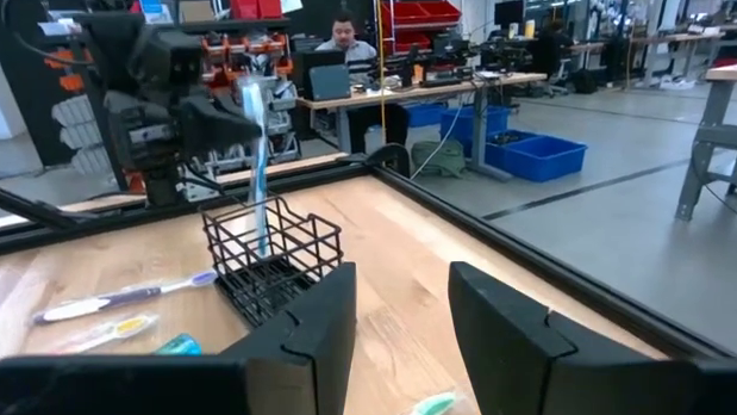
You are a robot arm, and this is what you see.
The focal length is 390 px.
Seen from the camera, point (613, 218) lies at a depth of 231 cm.
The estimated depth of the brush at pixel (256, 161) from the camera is 37 cm.
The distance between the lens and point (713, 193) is 241 cm.
